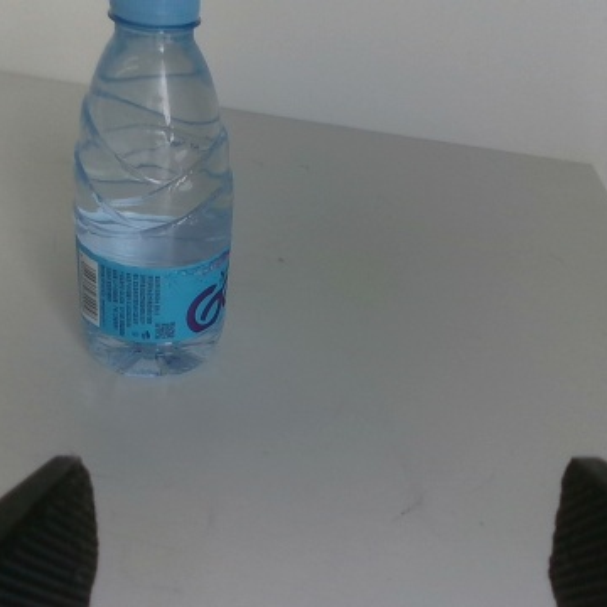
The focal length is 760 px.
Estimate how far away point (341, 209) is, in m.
0.516
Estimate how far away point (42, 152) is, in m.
0.528
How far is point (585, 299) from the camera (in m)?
0.462
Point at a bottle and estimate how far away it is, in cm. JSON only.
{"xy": [152, 203], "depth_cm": 29.7}
